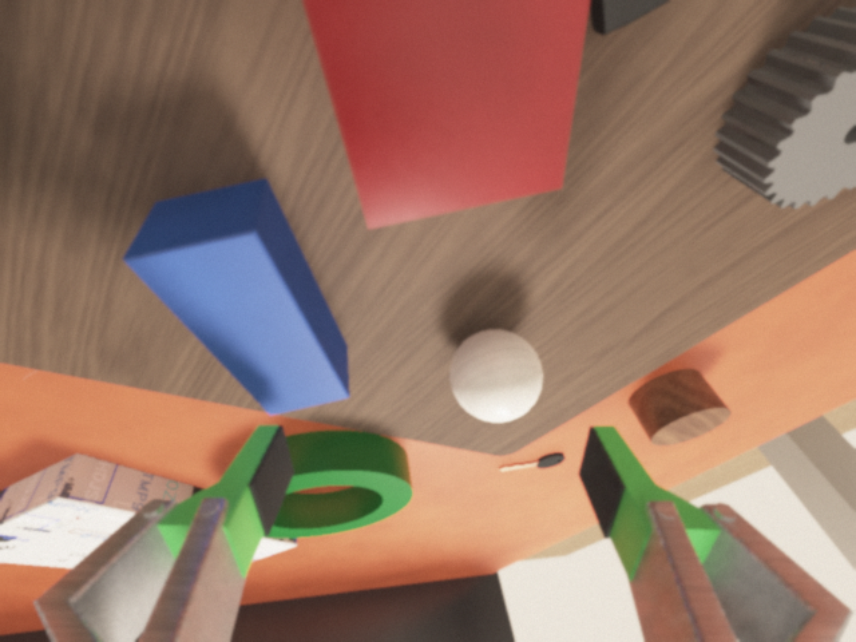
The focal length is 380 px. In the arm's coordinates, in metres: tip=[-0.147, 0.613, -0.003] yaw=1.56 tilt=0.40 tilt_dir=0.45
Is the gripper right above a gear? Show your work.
Gear: pixel (797, 118)
Going straight down, the gripper lands at: (413, 338)
Error right in the image ≈ 0.101 m
Error up in the image ≈ 0.093 m
Image right, in the arm's axes = (cos(yaw), sin(yaw)) = (cos(1.56), sin(1.56)) = (0.011, 1.000)
Image up, in the arm's axes = (-sin(yaw), cos(yaw)) = (-1.000, 0.011)
Move = error right × image right + error up × image up = 0.101 × (0.011, 1.000) + 0.093 × (-1.000, 0.011) = (-0.092, 0.102) m
Target = tip + move = (-0.147, 0.613) + (-0.092, 0.102) = (-0.239, 0.715) m
Length of the move = √((-0.092)² + 0.102²) = 0.137 m
Lined up (within 0.02 m)? 0.137 ≥ 0.02, so no
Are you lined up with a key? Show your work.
Key: pixel (541, 462)
Going straight down, the gripper lands at: (413, 338)
Error right in the image ≈ 0.097 m
Error up in the image ≈ -0.175 m
Image right, in the arm's axes = (cos(yaw), sin(yaw)) = (cos(1.56), sin(1.56)) = (0.011, 1.000)
Image up, in the arm's axes = (-sin(yaw), cos(yaw)) = (-1.000, 0.011)
Move = error right × image right + error up × image up = 0.097 × (0.011, 1.000) + (-0.175) × (-1.000, 0.011) = (0.176, 0.095) m
Target = tip + move = (-0.147, 0.613) + (0.176, 0.095) = (0.029, 0.708) m
Length of the move = √(0.176² + 0.095²) = 0.200 m
Lined up (within 0.02 m)? 0.200 ≥ 0.02, so no
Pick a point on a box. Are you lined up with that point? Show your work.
Box: pixel (83, 510)
Going straight down, the gripper lands at: (413, 338)
Error right in the image ≈ -0.172 m
Error up in the image ≈ -0.069 m
Image right, in the arm's axes = (cos(yaw), sin(yaw)) = (cos(1.56), sin(1.56)) = (0.011, 1.000)
Image up, in the arm's axes = (-sin(yaw), cos(yaw)) = (-1.000, 0.011)
Move = error right × image right + error up × image up = -0.172 × (0.011, 1.000) + (-0.069) × (-1.000, 0.011) = (0.067, -0.173) m
Target = tip + move = (-0.147, 0.613) + (0.067, -0.173) = (-0.080, 0.440) m
Length of the move = √(0.067² + (-0.173)²) = 0.186 m
Lined up (within 0.02 m)? 0.186 ≥ 0.02, so no
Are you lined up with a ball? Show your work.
Ball: pixel (496, 376)
Going straight down, the gripper lands at: (413, 338)
Error right in the image ≈ 0.028 m
Error up in the image ≈ 0.008 m (as if seen from straight overhead; perspective puts the point's pixel below the landing spot)
Image right, in the arm's axes = (cos(yaw), sin(yaw)) = (cos(1.56), sin(1.56)) = (0.011, 1.000)
Image up, in the arm's axes = (-sin(yaw), cos(yaw)) = (-1.000, 0.011)
Move = error right × image right + error up × image up = 0.028 × (0.011, 1.000) + 0.008 × (-1.000, 0.011) = (-0.008, 0.028) m
Target = tip + move = (-0.147, 0.613) + (-0.008, 0.028) = (-0.155, 0.641) m
Length of the move = √((-0.008)² + 0.028²) = 0.029 m
Lined up (within 0.02 m)? 0.029 ≥ 0.02, so no
